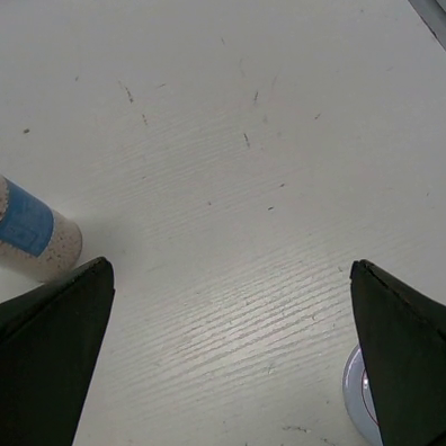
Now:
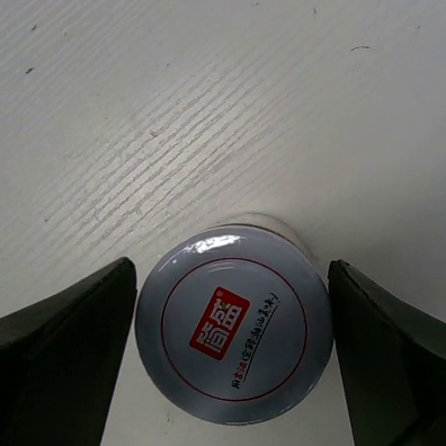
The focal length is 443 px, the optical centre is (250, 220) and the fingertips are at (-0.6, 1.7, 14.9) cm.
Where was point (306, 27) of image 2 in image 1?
out of view
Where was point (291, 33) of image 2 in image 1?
out of view
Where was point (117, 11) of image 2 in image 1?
[338, 189]
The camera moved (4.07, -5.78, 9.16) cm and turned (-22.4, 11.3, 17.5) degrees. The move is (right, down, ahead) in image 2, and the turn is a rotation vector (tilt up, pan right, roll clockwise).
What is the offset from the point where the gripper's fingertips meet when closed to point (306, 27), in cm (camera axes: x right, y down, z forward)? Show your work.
Same point in image 1: out of view, so can't triangulate
Estimated depth ≈ 21.9 cm
Right of the camera = (x − centre x) × depth / focal length = (306 − 250) × 21.9 / 443 = 2.8 cm
Down from the camera = (y − centre y) × depth / focal length = (27 − 220) × 21.9 / 443 = -9.5 cm
From the fingertips = (right, down, depth) − fingertips = (2.8, -9.5, 21.9) − (-0.6, 1.7, 14.9) = (3.4, -11.2, 7.0) cm
Between the fingers? no
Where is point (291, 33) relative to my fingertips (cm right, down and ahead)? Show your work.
Same point in image 1: out of view, so can't triangulate
Estimated depth ≈ 22.0 cm
Right of the camera = (x − centre x) × depth / focal length = (291 − 250) × 22.0 / 443 = 2.0 cm
Down from the camera = (y − centre y) × depth / focal length = (33 − 220) × 22.0 / 443 = -9.3 cm
From the fingertips = (right, down, depth) − fingertips = (2.0, -9.3, 22.0) − (-0.6, 1.7, 14.9) = (2.6, -11.0, 7.1) cm
Between the fingers? no
